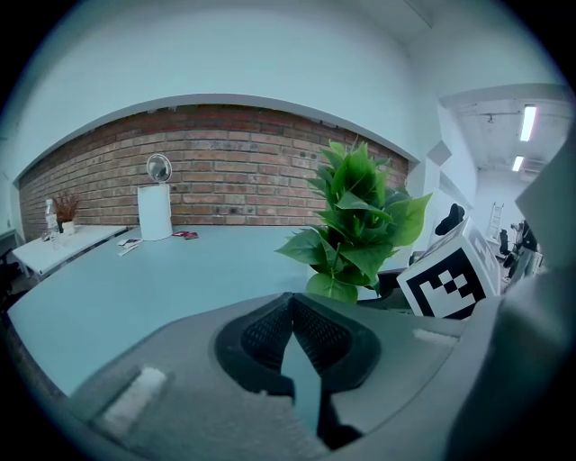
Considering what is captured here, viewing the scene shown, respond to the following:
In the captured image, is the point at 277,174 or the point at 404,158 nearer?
the point at 277,174

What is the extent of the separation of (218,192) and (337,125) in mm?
804

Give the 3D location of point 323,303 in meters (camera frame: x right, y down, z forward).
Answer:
(0.023, 0.051, 0.084)

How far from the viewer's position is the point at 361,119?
632mm

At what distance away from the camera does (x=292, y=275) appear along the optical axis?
12.60 inches

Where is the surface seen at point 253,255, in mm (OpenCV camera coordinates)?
(-111, 82, 406)

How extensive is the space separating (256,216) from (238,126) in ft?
1.652

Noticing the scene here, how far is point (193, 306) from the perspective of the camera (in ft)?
0.621

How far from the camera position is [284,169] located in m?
0.727

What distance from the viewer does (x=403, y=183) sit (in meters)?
1.027

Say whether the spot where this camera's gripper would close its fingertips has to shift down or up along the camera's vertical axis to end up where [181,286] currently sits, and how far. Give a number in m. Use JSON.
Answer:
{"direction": "down", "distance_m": 0.068}

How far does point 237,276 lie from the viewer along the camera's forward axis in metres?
0.294

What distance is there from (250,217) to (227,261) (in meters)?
0.421

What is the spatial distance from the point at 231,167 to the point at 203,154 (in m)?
0.165

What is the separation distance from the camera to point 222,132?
22.84 inches

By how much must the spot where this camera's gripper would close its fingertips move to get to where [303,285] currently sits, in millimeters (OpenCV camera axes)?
(24, 73, 176)

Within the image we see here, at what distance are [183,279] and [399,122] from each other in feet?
4.918

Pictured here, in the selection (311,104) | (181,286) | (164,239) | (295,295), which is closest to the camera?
(295,295)

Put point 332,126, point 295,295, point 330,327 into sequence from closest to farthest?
point 330,327, point 295,295, point 332,126

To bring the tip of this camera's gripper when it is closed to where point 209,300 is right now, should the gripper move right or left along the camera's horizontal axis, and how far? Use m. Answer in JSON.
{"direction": "left", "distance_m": 0.156}

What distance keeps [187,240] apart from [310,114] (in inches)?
33.76

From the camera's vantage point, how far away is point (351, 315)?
2.64 inches

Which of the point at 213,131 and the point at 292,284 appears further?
the point at 213,131

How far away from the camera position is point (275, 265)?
1.192 ft

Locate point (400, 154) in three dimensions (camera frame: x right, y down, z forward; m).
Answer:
(0.937, -0.627, 0.867)

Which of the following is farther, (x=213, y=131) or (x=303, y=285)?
(x=213, y=131)

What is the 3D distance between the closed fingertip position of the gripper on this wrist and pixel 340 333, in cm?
5.4
